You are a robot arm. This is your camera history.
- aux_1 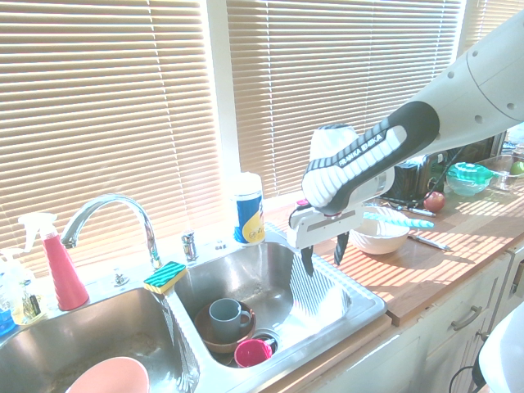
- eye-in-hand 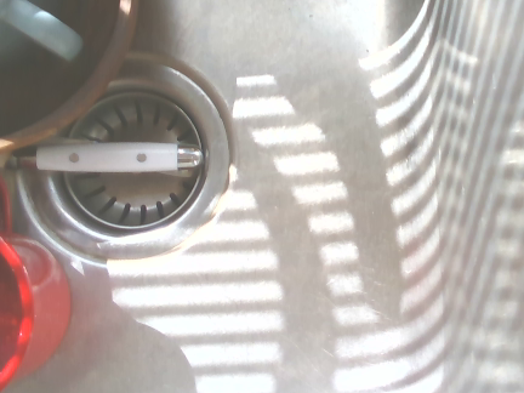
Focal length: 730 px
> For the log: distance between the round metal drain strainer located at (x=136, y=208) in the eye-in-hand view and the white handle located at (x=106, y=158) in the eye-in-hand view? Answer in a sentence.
The direct distance between the round metal drain strainer located at (x=136, y=208) in the eye-in-hand view and the white handle located at (x=106, y=158) in the eye-in-hand view works out to 43 mm.
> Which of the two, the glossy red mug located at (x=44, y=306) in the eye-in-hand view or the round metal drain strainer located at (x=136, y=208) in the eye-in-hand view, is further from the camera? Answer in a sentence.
Of the two, the glossy red mug located at (x=44, y=306) in the eye-in-hand view and the round metal drain strainer located at (x=136, y=208) in the eye-in-hand view, the farther is the round metal drain strainer.
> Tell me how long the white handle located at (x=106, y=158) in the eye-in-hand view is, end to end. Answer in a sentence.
The longest visible dimension of the white handle located at (x=106, y=158) in the eye-in-hand view is 87 mm.
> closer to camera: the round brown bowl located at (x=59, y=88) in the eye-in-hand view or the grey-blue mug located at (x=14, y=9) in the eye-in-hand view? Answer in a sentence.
Checking the round brown bowl located at (x=59, y=88) in the eye-in-hand view against the grey-blue mug located at (x=14, y=9) in the eye-in-hand view, the one with less depth is the grey-blue mug.
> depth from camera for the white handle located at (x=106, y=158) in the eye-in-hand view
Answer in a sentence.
The white handle located at (x=106, y=158) in the eye-in-hand view sits 394 mm from the camera.
